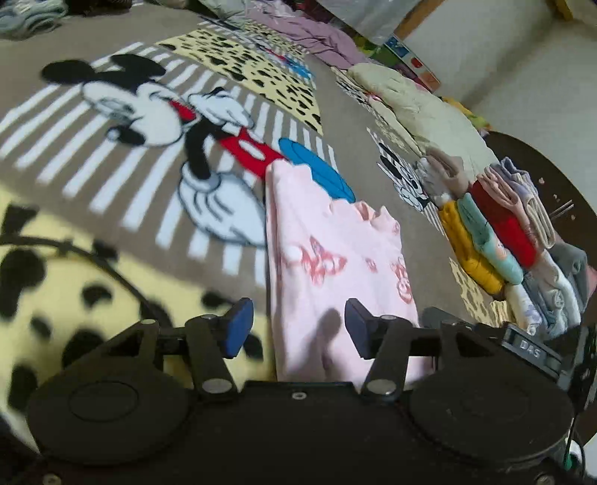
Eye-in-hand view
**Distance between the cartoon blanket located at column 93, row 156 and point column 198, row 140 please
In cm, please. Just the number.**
9.7

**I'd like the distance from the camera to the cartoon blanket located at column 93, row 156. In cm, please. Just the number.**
14.2

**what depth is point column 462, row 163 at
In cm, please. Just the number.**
91.5

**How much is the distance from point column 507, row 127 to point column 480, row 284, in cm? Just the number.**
147.7

